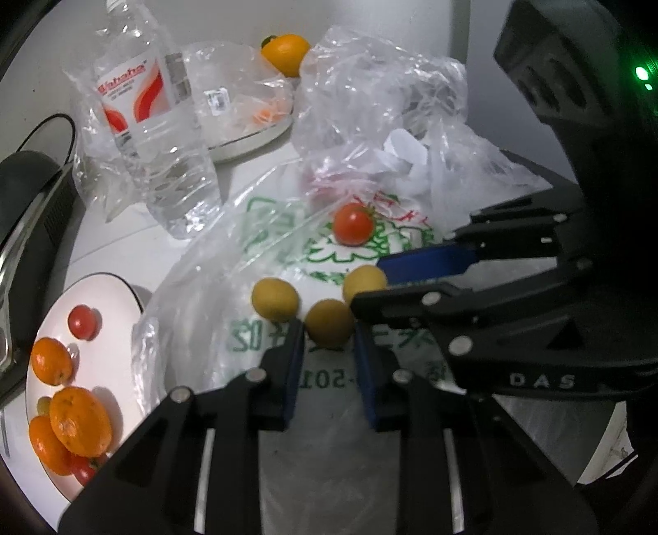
Of the point at <276, 415> and the point at <376, 120>, the one nearer the lens is the point at <276, 415>.
The point at <272, 457> lies at roughly 95 millimeters from the camera.
The camera sees the point at <355, 154> at a depth of 153 millimeters.
When the point at <180, 85> and the point at <509, 314> are compared by distance to the camera, the closer is the point at <509, 314>.
The range from the camera to the point at <449, 126> is 167 millimeters.
The actual distance between the point at <355, 154> and the point at <449, 126> is close to 92 millimeters.
